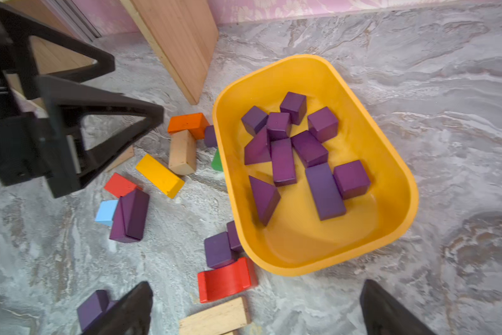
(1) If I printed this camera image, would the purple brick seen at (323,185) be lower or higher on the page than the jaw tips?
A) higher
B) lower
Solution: A
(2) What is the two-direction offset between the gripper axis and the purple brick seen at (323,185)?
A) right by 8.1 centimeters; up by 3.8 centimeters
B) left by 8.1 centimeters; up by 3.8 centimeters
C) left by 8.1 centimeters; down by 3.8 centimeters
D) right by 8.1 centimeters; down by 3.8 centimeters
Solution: D
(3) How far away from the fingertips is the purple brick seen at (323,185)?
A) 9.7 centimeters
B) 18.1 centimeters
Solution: B
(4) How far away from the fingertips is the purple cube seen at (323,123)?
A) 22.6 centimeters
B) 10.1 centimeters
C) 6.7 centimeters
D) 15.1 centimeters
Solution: A
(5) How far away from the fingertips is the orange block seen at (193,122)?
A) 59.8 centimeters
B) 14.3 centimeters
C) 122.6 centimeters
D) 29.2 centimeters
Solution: D
